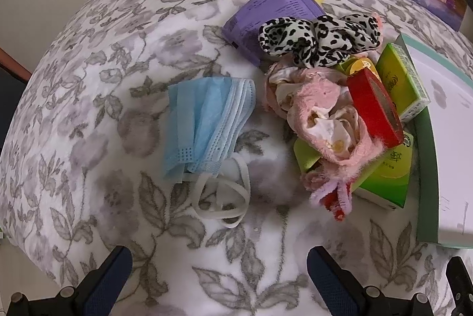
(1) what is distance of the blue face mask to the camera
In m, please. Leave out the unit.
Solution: 0.151
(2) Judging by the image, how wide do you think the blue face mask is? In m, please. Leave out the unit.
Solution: 0.054
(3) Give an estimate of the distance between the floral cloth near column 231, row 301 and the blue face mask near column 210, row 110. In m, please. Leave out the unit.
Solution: 0.149
